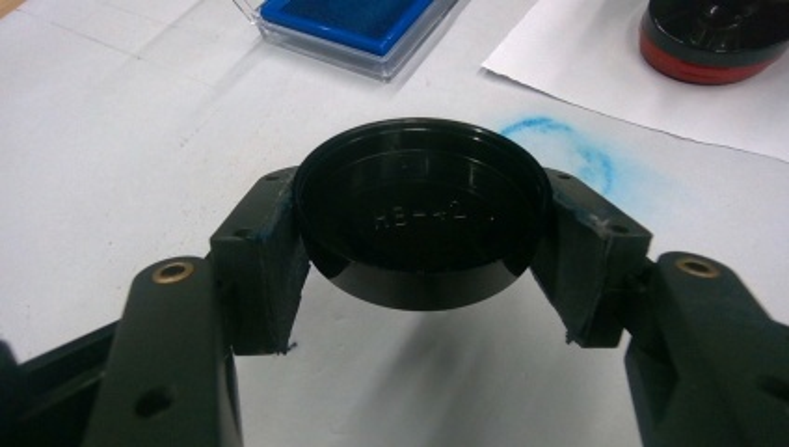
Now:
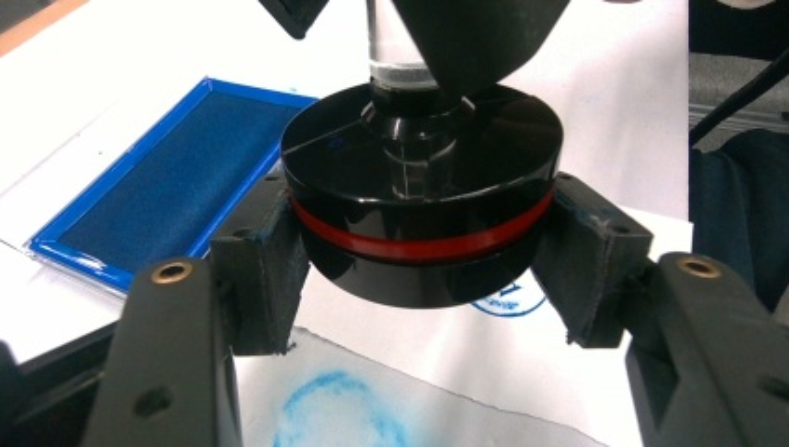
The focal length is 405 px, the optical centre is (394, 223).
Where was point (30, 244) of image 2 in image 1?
[260, 10]
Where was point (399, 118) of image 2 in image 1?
out of view
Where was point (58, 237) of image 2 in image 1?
[281, 7]
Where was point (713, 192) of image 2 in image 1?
out of view
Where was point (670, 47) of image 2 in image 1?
out of view
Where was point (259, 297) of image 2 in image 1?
on the gripper
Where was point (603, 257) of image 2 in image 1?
on the gripper
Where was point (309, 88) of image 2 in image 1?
out of view
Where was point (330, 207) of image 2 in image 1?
moved
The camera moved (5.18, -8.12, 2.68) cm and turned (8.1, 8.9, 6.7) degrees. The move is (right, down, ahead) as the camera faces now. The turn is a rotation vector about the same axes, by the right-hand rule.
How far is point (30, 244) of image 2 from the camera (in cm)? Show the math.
Same point in image 1: (260, 10)
Lens distortion: small
With the camera's turn undone = (260, 10) rotated by (-8.1, -8.9, -6.7) degrees = (175, 87)
Disparity in y = 87 − 244 = -157 px
Pixels from centre = 87 − 223 = -136 px
Depth = (focal length × move down − pixels from centre × move ahead) / disparity = (405 × (-8.12) − (-136) × 2.68) / (-157) = (-3288.6 − (-364.48)) / (-157) = -2924.12 / (-157) = 18.6 cm
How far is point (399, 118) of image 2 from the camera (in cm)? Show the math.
Same point in image 1: out of view, so can't triangulate
Estimated depth ≈ 8.7 cm
